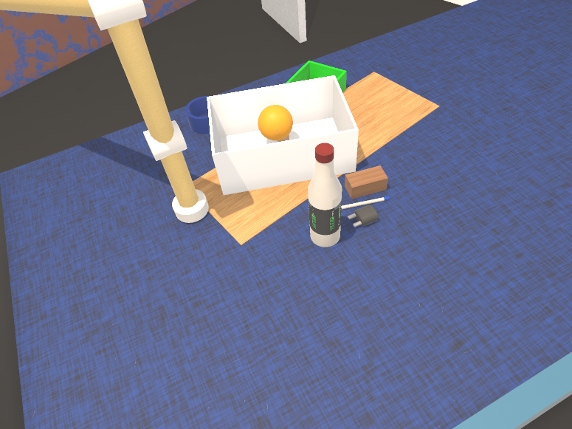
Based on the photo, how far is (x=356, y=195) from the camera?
0.909 meters

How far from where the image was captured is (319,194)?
0.730m

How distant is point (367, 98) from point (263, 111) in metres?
0.322

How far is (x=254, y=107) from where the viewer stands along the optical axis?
3.337 feet

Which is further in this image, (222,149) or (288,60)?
(288,60)

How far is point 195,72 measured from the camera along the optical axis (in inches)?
109.20

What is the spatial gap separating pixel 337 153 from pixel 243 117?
26.7 centimetres

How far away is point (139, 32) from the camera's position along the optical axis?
1.864ft

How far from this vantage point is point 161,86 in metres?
2.709

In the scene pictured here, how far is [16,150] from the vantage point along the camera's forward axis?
2.418 meters

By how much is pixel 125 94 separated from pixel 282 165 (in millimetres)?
2134

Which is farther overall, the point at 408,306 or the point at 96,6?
the point at 408,306

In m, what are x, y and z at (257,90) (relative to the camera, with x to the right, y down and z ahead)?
(-0.064, -0.285, 0.983)

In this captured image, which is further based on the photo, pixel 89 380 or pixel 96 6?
pixel 89 380

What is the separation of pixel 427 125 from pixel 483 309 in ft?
1.591

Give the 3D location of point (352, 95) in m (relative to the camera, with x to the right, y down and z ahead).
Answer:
(0.176, -0.315, 1.136)

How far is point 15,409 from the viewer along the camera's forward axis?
66.9 centimetres

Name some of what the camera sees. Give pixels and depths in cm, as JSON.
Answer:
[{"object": "block", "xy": [365, 182], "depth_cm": 89.2}, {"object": "plug", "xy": [364, 215], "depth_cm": 85.2}, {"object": "bottle", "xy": [325, 198], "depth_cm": 73.3}]
